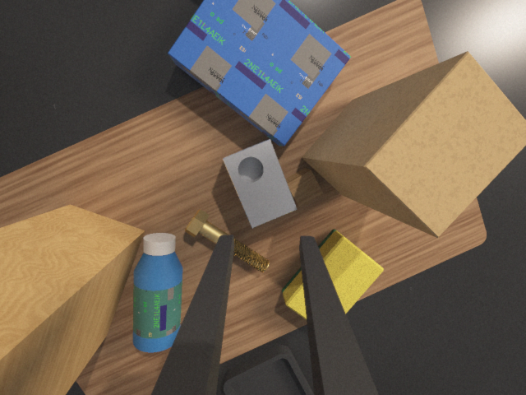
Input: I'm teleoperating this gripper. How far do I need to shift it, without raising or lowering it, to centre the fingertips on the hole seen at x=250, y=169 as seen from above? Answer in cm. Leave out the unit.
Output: 2.1
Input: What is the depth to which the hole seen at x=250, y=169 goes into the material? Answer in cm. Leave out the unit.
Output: 2.3
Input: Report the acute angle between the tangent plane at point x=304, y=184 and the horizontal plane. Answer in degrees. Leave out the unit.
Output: 0
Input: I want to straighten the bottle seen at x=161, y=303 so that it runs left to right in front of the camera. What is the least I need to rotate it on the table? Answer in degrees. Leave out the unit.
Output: 85
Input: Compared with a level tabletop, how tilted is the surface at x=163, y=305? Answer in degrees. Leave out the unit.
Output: 26
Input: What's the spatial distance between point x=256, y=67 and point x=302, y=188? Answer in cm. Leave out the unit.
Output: 11.9
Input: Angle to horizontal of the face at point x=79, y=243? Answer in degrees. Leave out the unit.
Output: 90
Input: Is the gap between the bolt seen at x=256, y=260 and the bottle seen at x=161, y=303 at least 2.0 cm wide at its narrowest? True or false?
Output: False.
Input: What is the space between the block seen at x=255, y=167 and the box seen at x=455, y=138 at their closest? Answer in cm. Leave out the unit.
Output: 3.0
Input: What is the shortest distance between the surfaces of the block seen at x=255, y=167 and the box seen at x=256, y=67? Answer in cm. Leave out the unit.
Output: 0.5
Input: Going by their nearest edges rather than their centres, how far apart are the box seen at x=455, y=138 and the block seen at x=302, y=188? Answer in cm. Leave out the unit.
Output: 0.6
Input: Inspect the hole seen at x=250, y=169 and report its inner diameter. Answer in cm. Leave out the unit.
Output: 2.3
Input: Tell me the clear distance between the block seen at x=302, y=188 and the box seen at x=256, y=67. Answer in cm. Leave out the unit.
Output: 3.4
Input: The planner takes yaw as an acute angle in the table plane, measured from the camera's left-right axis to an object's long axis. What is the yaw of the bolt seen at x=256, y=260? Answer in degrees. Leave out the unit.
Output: 35
